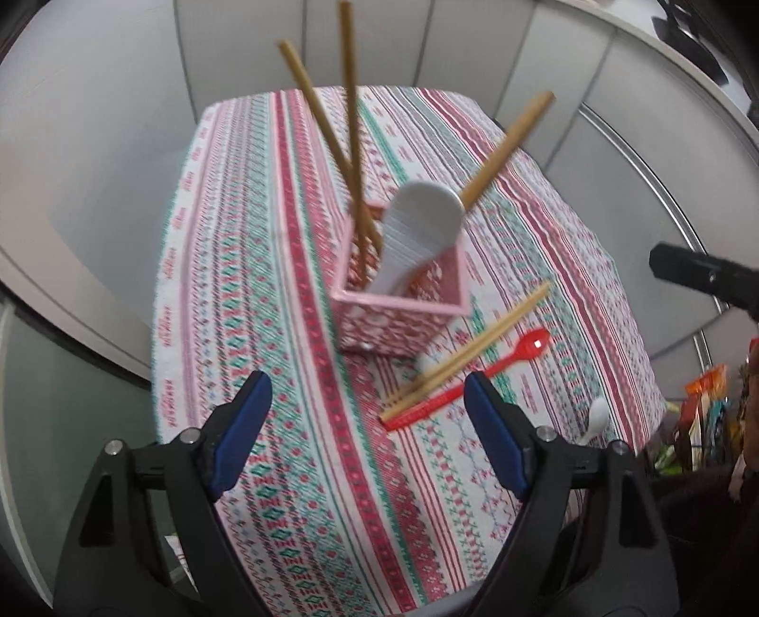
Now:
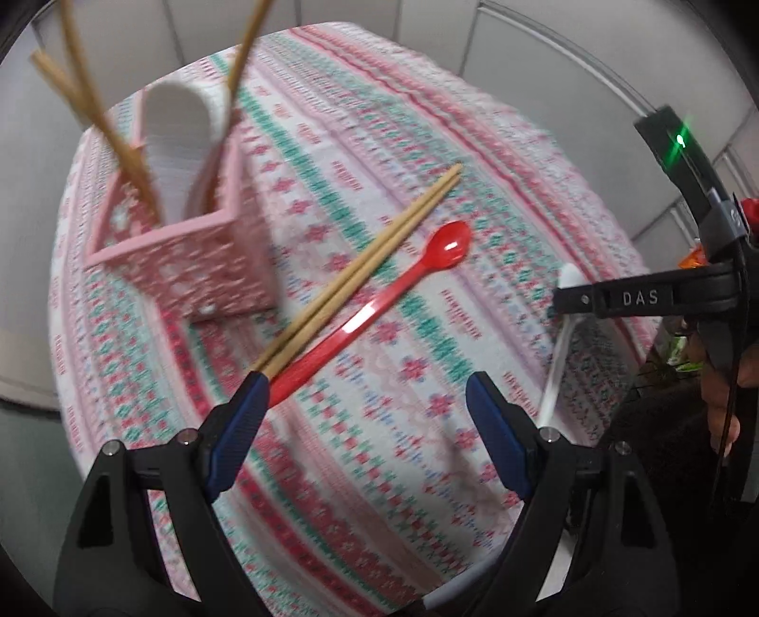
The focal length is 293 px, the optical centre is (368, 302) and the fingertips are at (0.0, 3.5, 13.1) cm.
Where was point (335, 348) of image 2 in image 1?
[450, 398]
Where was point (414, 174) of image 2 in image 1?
[519, 281]
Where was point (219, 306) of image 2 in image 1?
[376, 346]
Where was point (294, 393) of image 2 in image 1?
[414, 423]
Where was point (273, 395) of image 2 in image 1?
[400, 420]
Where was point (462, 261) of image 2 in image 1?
[537, 356]
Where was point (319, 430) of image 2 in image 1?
[425, 453]
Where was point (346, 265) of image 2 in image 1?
[466, 341]
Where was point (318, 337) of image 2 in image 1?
[440, 388]
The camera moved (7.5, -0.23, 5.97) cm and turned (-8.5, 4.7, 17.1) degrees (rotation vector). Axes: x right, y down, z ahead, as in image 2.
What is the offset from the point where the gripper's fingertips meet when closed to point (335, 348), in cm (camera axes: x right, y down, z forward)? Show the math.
In image 1: (450, 398)
Lens distortion: too large to triangulate
Estimated depth ≈ 15.3 cm
Right of the camera = (x − centre x) × depth ÷ focal length = (335 − 368) × 15.3 ÷ 293 = -1.7 cm
Down from the camera = (y − centre y) × depth ÷ focal length = (348 − 302) × 15.3 ÷ 293 = 2.4 cm
Offset = (right, down, depth) − fingertips = (-1.7, 2.4, 15.3) − (0.0, 3.5, 13.1) = (-1.7, -1.1, 2.2) cm
Between the fingers? no
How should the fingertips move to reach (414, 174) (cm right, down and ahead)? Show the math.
In image 1: (519, 281)
Lens distortion: too large to triangulate
Estimated depth ≈ 20.8 cm
Right of the camera ≈ 3.6 cm
Down from the camera ≈ -9.8 cm
Offset = (right, down, depth) − fingertips = (3.6, -9.8, 20.8) − (0.0, 3.5, 13.1) = (3.6, -13.3, 7.7) cm
Between the fingers? no
